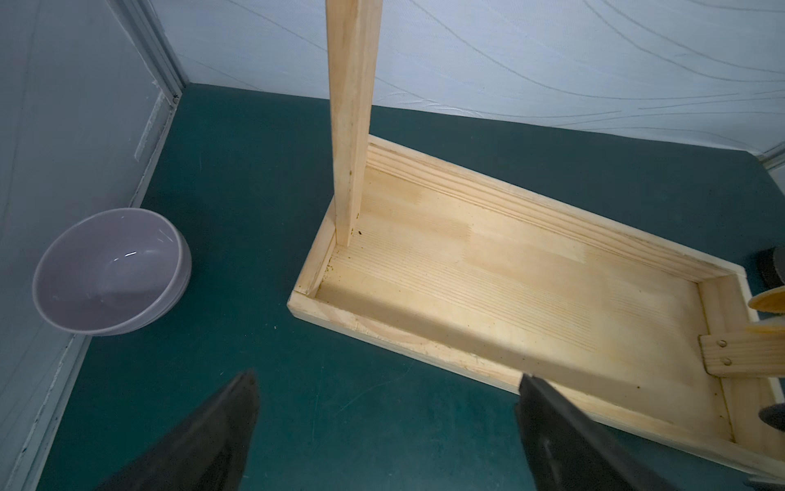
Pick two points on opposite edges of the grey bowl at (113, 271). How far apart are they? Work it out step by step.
Real size: about 12.0 cm
Edge pixels: (81, 221), (141, 327)
Size in pixels = sqrt((141 - 81)^2 + (327 - 221)^2) = 122 px
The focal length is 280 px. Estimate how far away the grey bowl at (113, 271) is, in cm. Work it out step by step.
Distance from the camera = focal length * real size / size in pixels = 280 * 12.0 / 122 = 27.5 cm
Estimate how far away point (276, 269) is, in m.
0.338
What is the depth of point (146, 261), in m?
0.307
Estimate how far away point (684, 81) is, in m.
0.452
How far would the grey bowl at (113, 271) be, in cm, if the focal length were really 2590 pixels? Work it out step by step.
Distance from the camera = focal length * real size / size in pixels = 2590 * 12.0 / 122 = 254.8 cm
